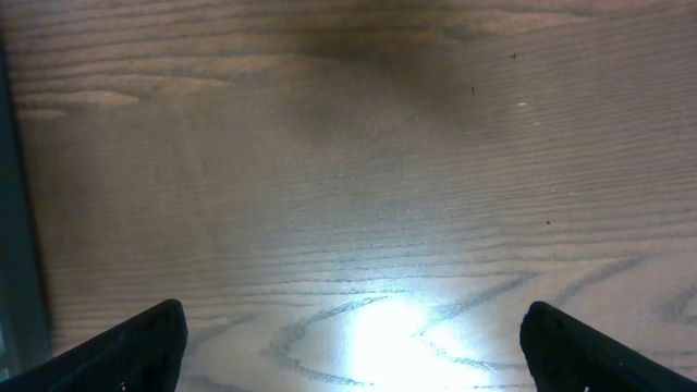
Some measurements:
Estimate, in the real 3D scene, the distance from the surface at 351,54 to the surface at 263,155. Give it in cm.

Roughly 10 centimeters.

how about the surface at 449,146, is it farther than 60 centimeters from the camera

No.

What distance is the surface at 351,54 from the camera at? Give it in cm.

Roughly 27 centimeters.

Distance of the surface at 8,217 from the lens? Give it in cm.

Roughly 27 centimeters.

is the surface at 612,281 further away than 10 centimeters from cam

Yes.

Tell me the distance from the camera to the surface at 362,219. Give it in cm.

Roughly 27 centimeters.

Work out how far the surface at 240,25 is from the camera's viewpoint. Give it in cm.

Roughly 27 centimeters.

20 centimeters — is the surface at 263,155 closer than that to the camera?

No.

